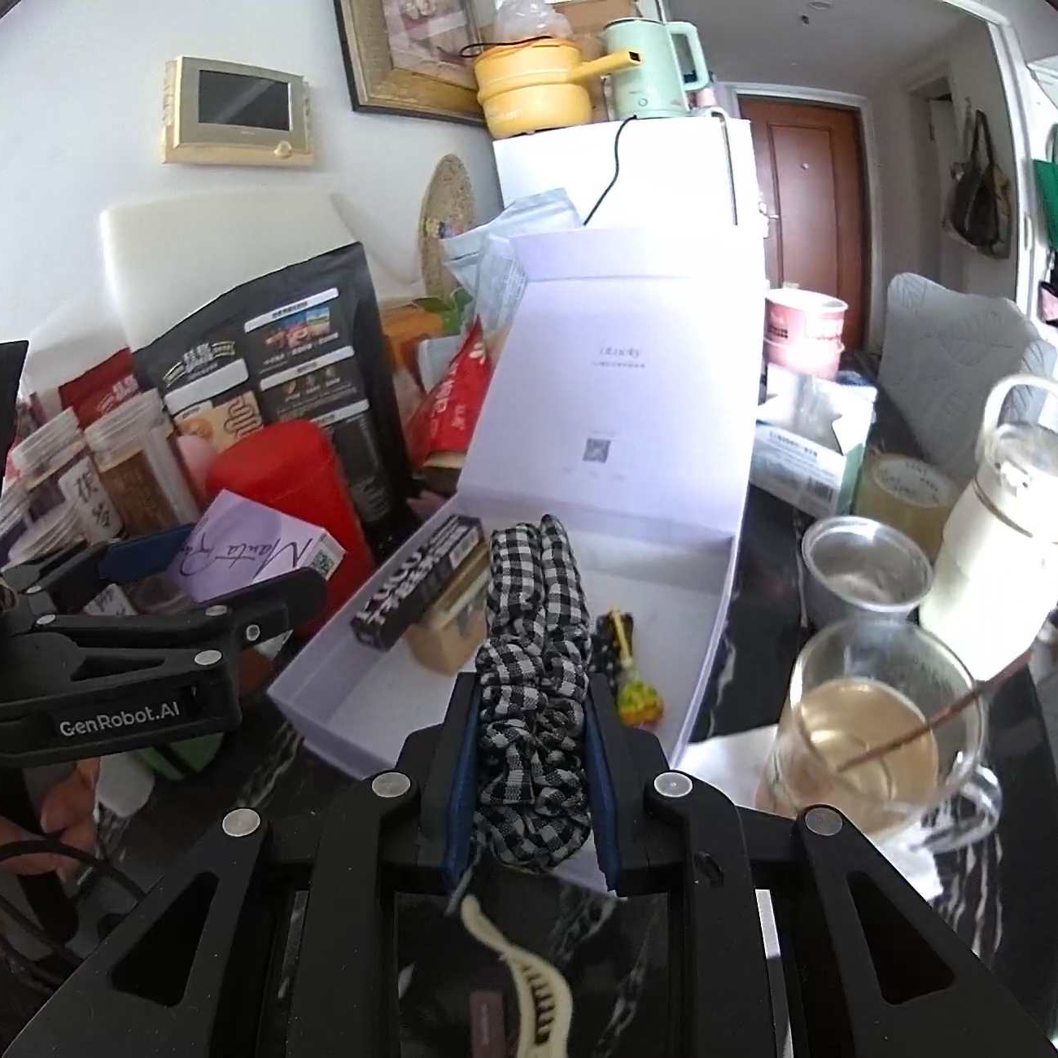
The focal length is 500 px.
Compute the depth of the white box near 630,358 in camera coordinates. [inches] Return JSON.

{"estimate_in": 14.6}

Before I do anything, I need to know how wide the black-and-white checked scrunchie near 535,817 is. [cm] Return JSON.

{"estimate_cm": 2.3}

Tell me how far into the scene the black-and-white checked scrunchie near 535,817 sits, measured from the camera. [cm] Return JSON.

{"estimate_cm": 9.4}

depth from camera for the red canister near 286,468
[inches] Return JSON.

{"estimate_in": 12.0}

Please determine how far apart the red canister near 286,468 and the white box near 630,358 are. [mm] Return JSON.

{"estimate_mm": 269}

